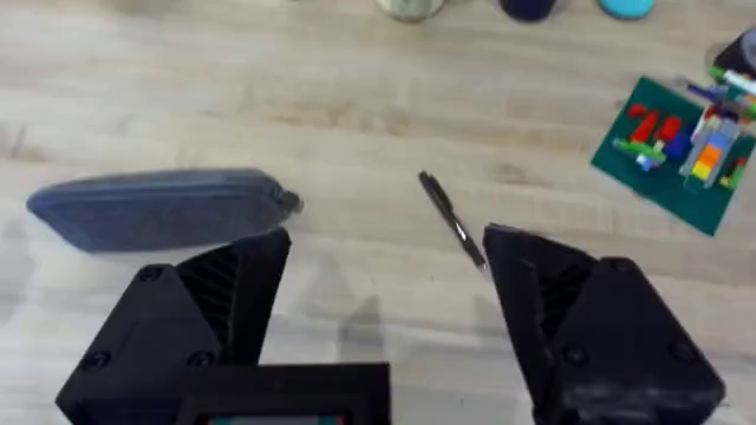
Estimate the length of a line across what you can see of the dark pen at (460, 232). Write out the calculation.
Actual size ≈ 13.3 cm
Endpoints: (422, 171), (485, 270)
Apparent size = √((485 - 422)² + (270 - 171)²) = 117 px
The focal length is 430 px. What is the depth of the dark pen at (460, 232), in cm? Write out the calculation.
Depth = focal length × actual size / apparent size = 430 × 13.3 / 117 = 48.9 cm
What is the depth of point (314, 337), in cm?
44.9
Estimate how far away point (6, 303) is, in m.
0.446
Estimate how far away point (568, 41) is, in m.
0.588
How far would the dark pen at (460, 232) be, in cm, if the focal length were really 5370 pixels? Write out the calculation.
Depth = focal length × actual size / apparent size = 5370 × 13.3 / 117 = 610.4 cm
